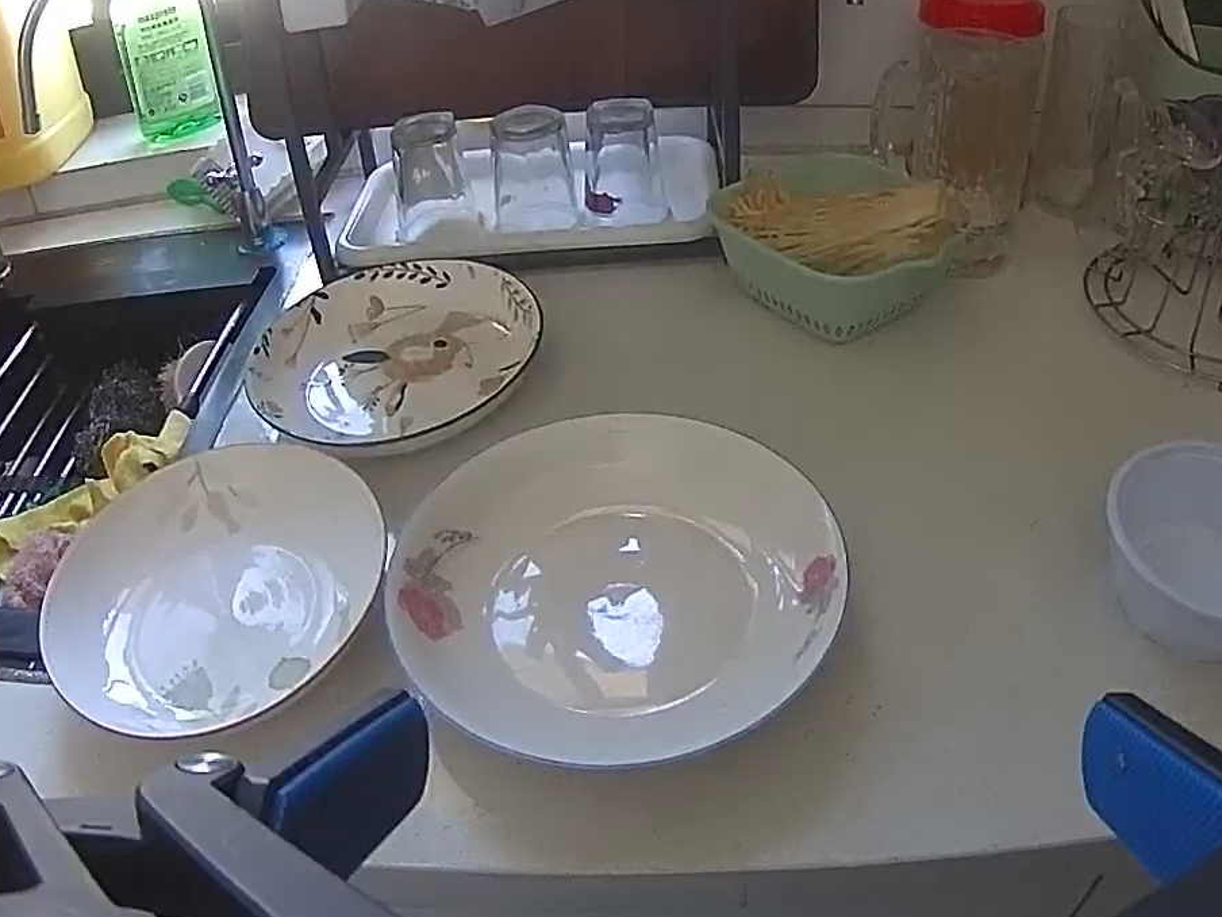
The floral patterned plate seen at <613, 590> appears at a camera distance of 46.4 cm.
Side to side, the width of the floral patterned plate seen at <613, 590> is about 20.2 cm.
